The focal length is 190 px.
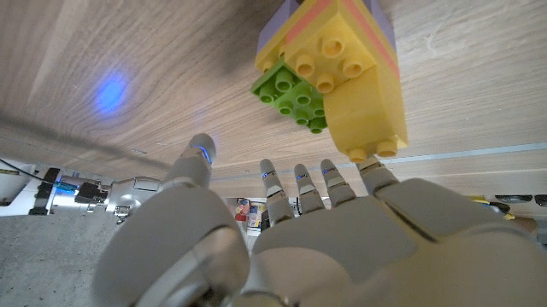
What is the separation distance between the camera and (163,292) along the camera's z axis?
1.80 inches

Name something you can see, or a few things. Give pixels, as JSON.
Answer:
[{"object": "legos", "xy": [337, 72]}]
